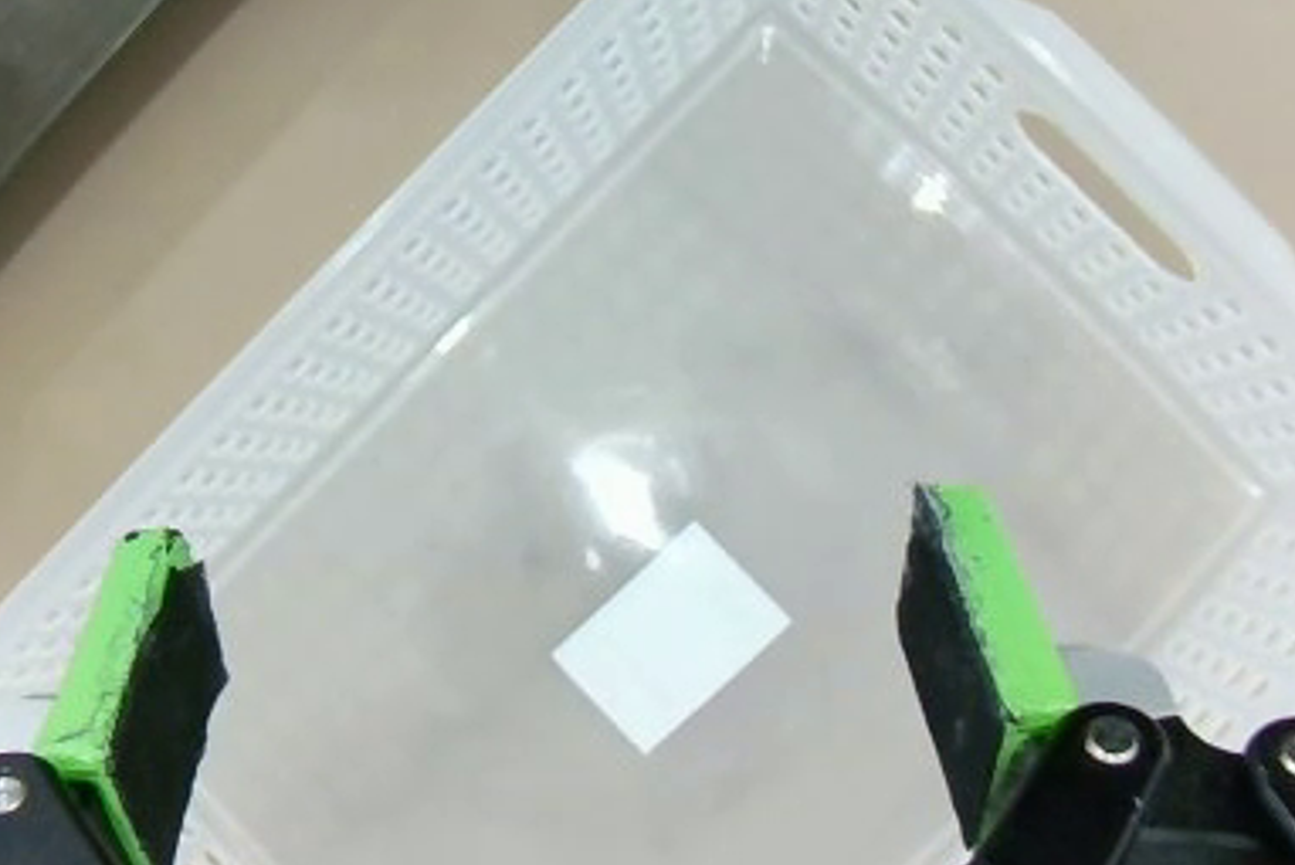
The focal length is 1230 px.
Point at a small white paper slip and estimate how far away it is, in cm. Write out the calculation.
Position in the image: (683, 632)
Opposite edges: (597, 707), (743, 571)
Size in the image = √((743 − 597)² + (707 − 571)²) = 200 px
Physical size ≈ 5.1 cm
Distance = focal length × physical size / size in the image = 1230 × 5.1 / 200 = 31.4 cm
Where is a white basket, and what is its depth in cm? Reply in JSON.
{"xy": [750, 245], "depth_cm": 30.9}
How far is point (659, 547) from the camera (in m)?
0.303
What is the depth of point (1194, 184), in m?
0.225
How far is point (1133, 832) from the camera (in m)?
0.078
